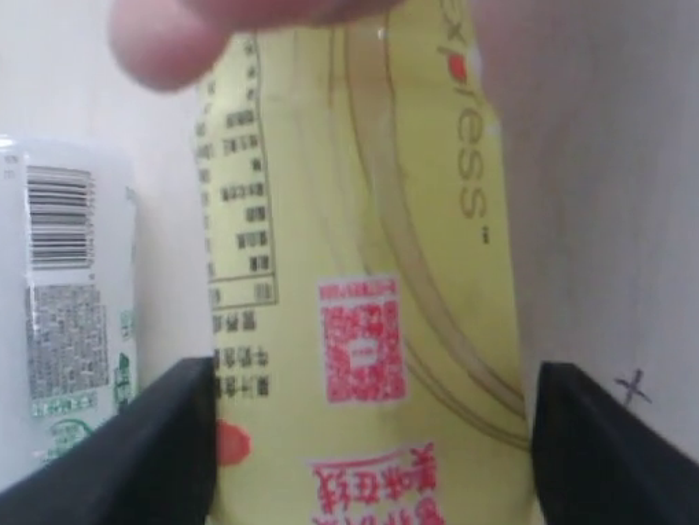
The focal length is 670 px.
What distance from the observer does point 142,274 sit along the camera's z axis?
0.230 m

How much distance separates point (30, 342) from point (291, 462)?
0.352 feet

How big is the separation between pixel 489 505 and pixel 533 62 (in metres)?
0.123

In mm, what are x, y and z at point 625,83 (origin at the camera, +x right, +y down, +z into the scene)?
(72, -47, 172)

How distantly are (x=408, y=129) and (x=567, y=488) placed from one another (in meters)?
0.060

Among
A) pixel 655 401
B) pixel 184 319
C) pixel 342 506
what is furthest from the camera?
pixel 184 319

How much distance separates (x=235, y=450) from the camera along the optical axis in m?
0.106

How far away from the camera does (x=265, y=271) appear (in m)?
0.102

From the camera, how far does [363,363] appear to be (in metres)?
0.098

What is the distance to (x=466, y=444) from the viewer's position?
103mm

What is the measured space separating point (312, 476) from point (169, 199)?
14.7cm

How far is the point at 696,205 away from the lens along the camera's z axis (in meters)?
0.167

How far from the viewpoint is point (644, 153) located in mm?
171

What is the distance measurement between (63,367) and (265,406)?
0.102 m

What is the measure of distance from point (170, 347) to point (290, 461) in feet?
0.448

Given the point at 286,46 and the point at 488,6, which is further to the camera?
the point at 488,6

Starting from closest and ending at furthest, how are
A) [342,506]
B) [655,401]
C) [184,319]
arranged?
1. [342,506]
2. [655,401]
3. [184,319]

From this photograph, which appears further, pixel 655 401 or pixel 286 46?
pixel 655 401

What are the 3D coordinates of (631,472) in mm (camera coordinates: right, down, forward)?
(34, 25, 83)

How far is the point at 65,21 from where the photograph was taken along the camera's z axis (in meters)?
0.244

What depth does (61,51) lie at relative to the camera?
9.61 inches

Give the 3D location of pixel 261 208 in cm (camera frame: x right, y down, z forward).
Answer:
(-1.3, -0.8, 10.2)

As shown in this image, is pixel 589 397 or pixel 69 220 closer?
pixel 589 397
